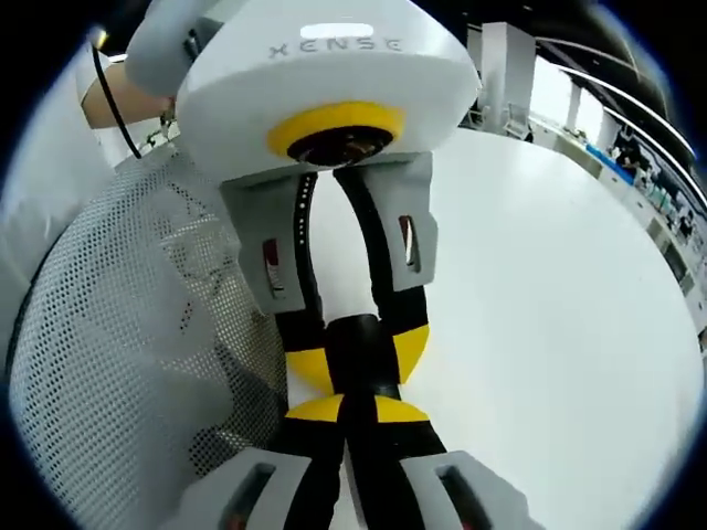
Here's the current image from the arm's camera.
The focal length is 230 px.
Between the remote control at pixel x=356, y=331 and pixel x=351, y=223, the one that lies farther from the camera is pixel x=351, y=223.
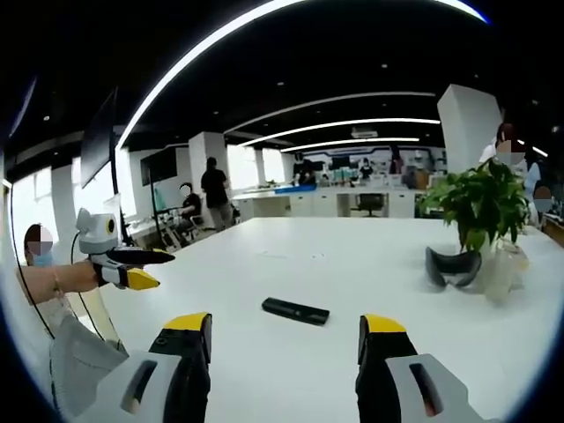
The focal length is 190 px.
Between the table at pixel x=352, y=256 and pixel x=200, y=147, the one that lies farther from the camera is pixel x=200, y=147.
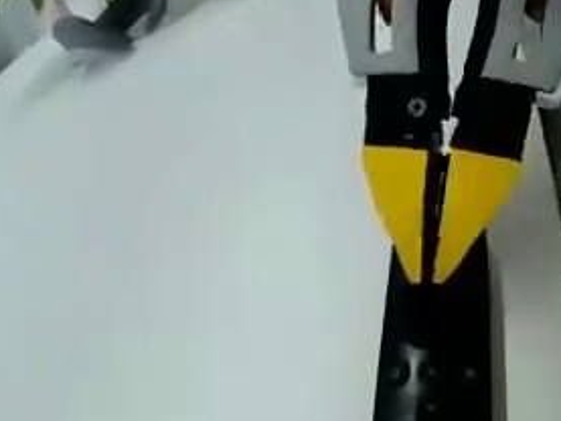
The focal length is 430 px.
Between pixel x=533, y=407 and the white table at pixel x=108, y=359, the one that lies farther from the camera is the white table at pixel x=108, y=359.
